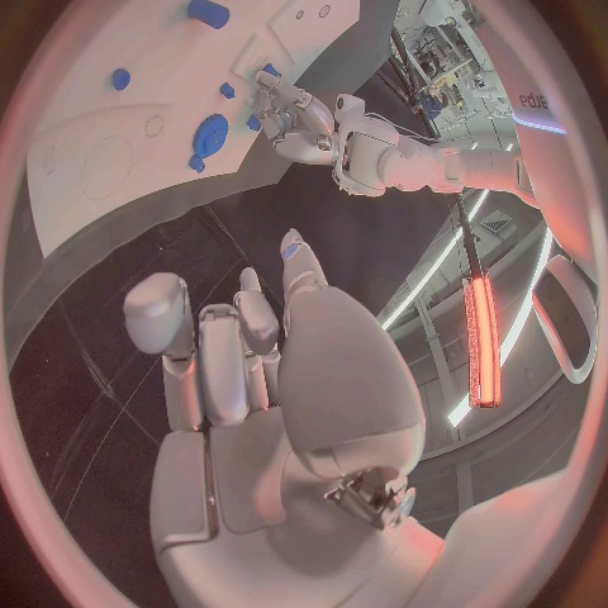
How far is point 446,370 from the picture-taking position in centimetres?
165.8

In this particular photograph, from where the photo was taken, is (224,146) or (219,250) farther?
(219,250)

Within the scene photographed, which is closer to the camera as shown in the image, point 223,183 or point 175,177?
point 175,177

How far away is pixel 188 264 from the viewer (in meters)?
0.730

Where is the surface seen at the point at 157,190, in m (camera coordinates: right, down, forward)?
(-0.218, -0.141, 0.189)

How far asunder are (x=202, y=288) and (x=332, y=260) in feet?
2.723

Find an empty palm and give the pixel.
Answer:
(248, 470)

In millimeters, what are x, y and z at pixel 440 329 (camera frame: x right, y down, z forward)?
(2378, 348, 2265)

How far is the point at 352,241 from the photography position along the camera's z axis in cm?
112.8

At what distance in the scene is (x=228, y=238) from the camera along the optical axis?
2.855ft

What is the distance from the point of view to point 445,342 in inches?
81.92

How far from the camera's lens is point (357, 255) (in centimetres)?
117.0

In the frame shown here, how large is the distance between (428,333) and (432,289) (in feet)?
2.915

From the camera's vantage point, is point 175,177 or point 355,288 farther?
point 355,288

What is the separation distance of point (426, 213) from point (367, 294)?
778 mm

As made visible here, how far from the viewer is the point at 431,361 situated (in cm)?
220.5

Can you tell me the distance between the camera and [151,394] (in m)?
0.507

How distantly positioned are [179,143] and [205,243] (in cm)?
69.8
